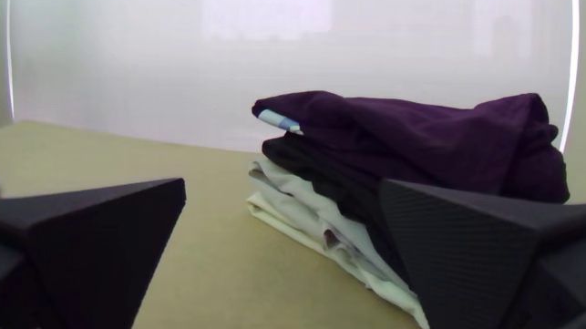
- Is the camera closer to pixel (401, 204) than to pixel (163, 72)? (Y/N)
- Y
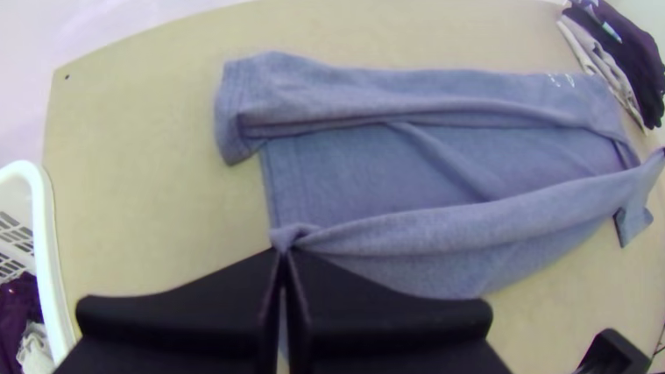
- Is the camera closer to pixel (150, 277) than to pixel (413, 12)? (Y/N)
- Y
